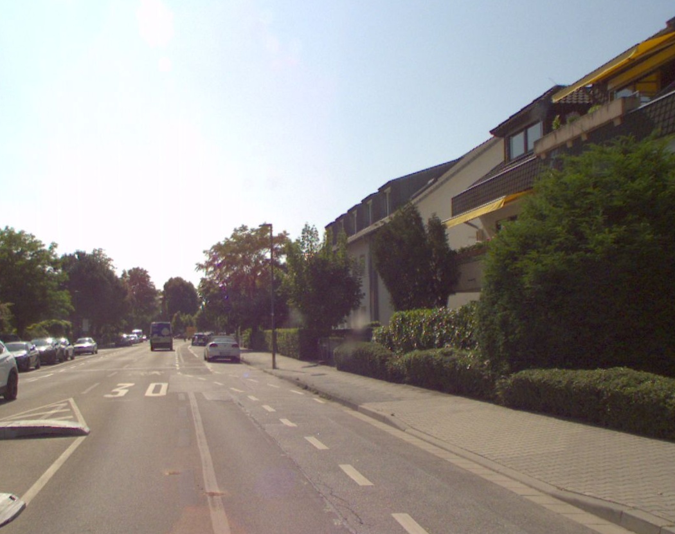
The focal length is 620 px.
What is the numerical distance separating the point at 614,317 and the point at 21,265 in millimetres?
44668

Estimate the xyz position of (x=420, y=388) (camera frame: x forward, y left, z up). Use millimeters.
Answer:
(15685, -1888, -2992)

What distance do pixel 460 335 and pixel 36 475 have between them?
10.8 metres

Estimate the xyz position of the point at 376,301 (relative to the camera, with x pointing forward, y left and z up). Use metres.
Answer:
(34.91, -1.80, -1.95)

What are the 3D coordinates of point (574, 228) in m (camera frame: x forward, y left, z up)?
(11.75, -3.92, 0.59)

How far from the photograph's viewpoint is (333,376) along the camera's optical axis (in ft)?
67.1

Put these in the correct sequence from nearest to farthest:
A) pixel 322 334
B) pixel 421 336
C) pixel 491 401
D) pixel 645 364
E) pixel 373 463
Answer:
pixel 373 463, pixel 645 364, pixel 491 401, pixel 421 336, pixel 322 334

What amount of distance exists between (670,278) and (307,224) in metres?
21.4

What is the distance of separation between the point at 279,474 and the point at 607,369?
5.19m

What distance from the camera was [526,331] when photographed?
11596 millimetres

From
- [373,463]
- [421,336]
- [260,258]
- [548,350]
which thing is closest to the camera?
[373,463]

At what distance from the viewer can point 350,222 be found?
144ft

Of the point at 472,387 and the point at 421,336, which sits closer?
the point at 472,387

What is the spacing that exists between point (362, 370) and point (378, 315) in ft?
48.8

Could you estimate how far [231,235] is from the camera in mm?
52069

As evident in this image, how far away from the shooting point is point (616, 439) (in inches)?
335

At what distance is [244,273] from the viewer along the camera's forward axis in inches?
2251

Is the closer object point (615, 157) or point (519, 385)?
point (519, 385)

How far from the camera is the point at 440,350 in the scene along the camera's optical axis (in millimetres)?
14520

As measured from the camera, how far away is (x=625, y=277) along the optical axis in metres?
10.7

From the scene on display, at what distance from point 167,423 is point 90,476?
4142mm

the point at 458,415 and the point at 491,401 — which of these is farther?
the point at 491,401

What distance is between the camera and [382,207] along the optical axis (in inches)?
1480
